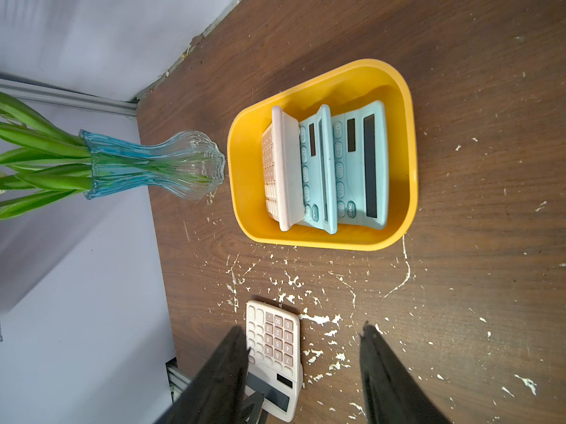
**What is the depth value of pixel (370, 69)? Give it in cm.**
20.4 centimetres

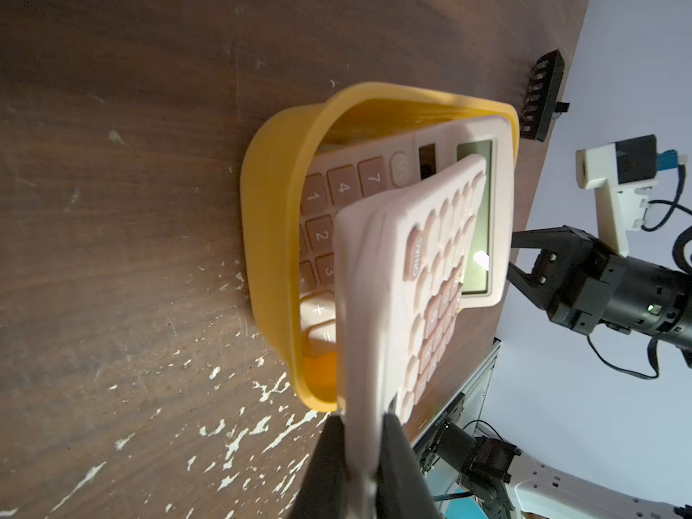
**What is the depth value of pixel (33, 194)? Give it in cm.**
11.3 centimetres

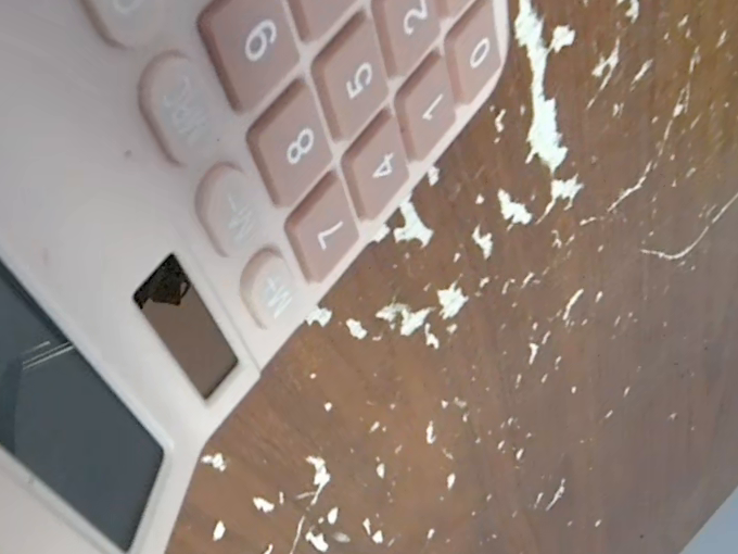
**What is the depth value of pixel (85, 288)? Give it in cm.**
9.9 centimetres

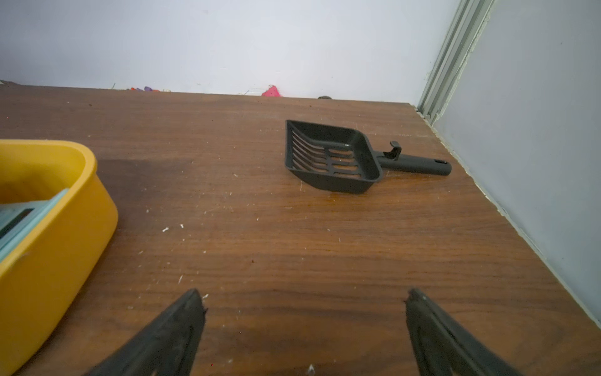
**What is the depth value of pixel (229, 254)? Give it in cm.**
18.8 centimetres

